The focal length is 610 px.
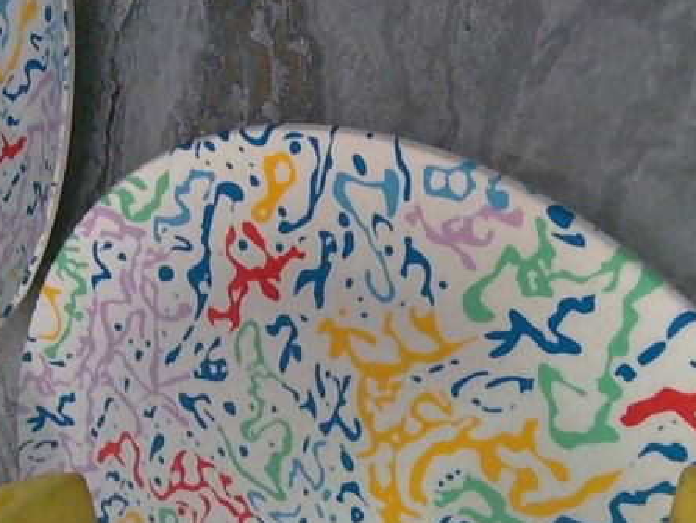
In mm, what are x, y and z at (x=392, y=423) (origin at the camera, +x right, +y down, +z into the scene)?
(10, 37, 138)

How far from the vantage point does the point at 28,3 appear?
0.189 m

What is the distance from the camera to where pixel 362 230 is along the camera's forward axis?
0.132 m

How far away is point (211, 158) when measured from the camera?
14.5cm

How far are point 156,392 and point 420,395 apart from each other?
9.0 centimetres

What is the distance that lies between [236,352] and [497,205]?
85mm

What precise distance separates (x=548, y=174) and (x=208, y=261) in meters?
0.089

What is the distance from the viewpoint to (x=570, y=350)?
0.111 meters

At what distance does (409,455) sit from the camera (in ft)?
0.449

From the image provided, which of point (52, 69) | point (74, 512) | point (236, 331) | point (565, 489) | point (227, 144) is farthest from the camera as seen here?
point (52, 69)

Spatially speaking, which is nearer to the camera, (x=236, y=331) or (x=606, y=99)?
(x=606, y=99)

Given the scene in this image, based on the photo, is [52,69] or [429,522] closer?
[429,522]

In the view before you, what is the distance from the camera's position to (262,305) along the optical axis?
0.506ft

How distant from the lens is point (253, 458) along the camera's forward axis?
6.55 inches

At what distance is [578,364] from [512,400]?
0.016 meters

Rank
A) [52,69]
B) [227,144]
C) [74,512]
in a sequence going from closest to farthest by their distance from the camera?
[74,512] < [227,144] < [52,69]

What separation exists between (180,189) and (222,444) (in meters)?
0.072

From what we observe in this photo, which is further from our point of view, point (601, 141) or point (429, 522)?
point (429, 522)

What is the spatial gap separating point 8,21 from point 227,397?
138 millimetres

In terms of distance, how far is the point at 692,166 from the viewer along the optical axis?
0.329ft

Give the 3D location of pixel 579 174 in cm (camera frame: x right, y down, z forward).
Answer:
(4.3, -1.6, 11.1)

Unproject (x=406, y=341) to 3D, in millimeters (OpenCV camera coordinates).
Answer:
(13, 17, 132)

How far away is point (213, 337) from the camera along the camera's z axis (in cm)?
16.7
